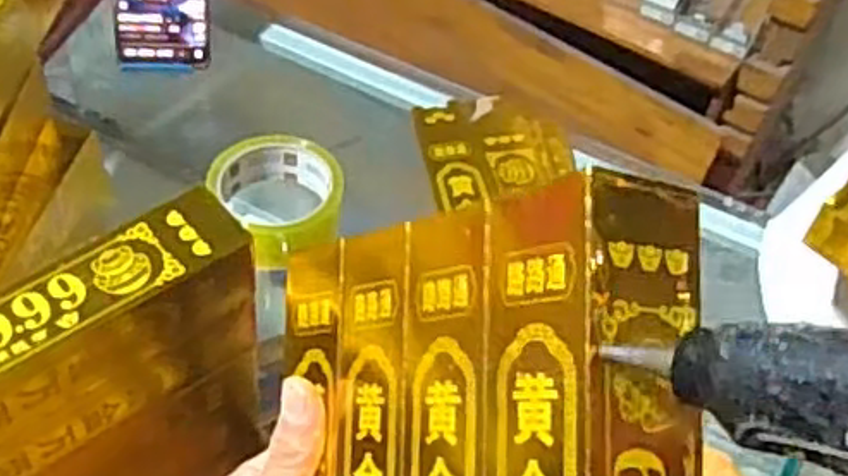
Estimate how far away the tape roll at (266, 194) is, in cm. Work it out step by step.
Edge pixels: (246, 139), (314, 245)
True size ≈ 9.0 cm
Size in pixels = sqrt((314 - 246)^2 + (245 - 139)^2) = 126 px
Focal length ≈ 1030 px
Depth = focal length * true size / size in pixels = 1030 * 9.0 / 126 = 73.6 cm
